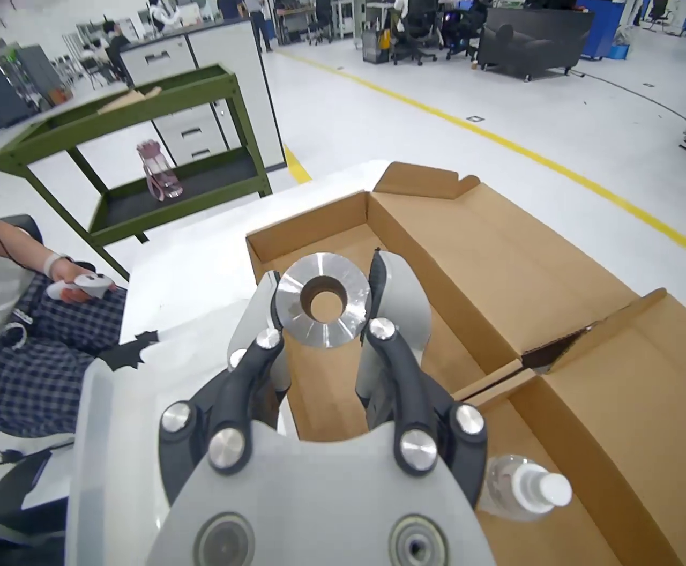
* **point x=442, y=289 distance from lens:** 12.2 in.
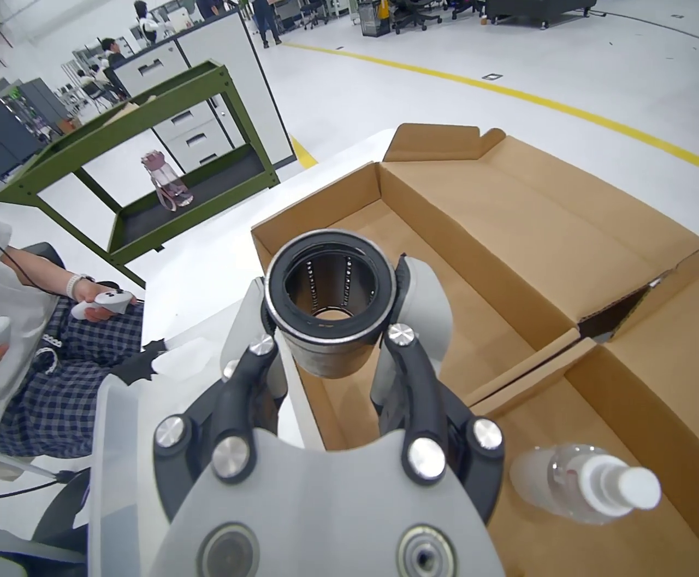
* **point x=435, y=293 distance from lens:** 4.0 in.
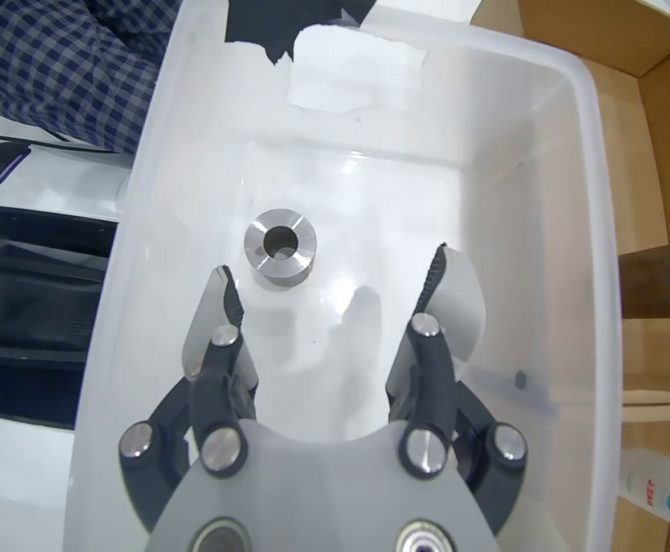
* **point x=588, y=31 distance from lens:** 8.5 in.
